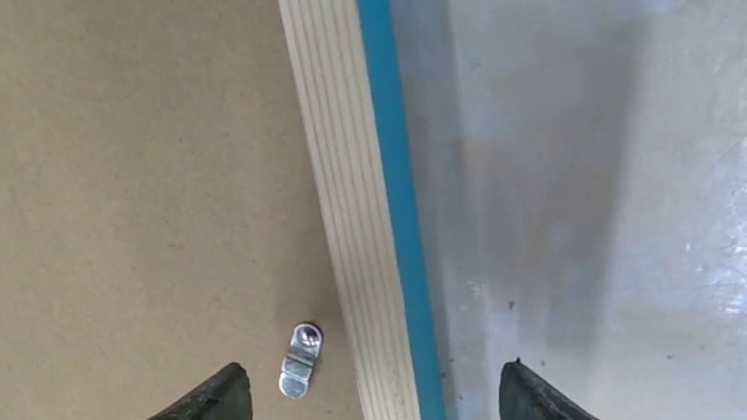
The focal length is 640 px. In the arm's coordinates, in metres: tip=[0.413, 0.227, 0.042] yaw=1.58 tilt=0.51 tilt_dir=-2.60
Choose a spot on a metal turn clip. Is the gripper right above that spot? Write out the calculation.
Metal turn clip: pixel (300, 361)
Going straight down, the gripper lands at: (383, 361)
Offset right in the image: about -0.028 m
Offset up in the image: about -0.013 m
Image right, in the arm's axes = (cos(yaw), sin(yaw)) = (cos(1.58), sin(1.58)) = (-0.009, 1.000)
Image up, in the arm's axes = (-sin(yaw), cos(yaw)) = (-1.000, -0.009)
Move = offset right * image right + offset up * image up = -0.028 * (-0.009, 1.000) + (-0.013) * (-1.000, -0.009) = (0.013, -0.028) m
New position = tip + move = (0.413, 0.227) + (0.013, -0.028) = (0.426, 0.199) m
Distance to move = sqrt(0.013^2 + (-0.028)^2) = 0.031 m
Lined up (within 0.02 m)? 0.031 >= 0.02, so no
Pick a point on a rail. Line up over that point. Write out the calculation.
Rail: pixel (350, 192)
Going straight down, the gripper lands at: (383, 361)
Offset right in the image: about -0.006 m
Offset up in the image: about 0.042 m
Image right, in the arm's axes = (cos(yaw), sin(yaw)) = (cos(1.58), sin(1.58)) = (-0.009, 1.000)
Image up, in the arm's axes = (-sin(yaw), cos(yaw)) = (-1.000, -0.009)
Move = offset right * image right + offset up * image up = -0.006 * (-0.009, 1.000) + 0.042 * (-1.000, -0.009) = (-0.042, -0.006) m
New position = tip + move = (0.413, 0.227) + (-0.042, -0.006) = (0.371, 0.221) m
Distance to move = sqrt((-0.042)^2 + (-0.006)^2) = 0.042 m
Lined up before moving (within 0.02 m)? 0.042 >= 0.02, so no
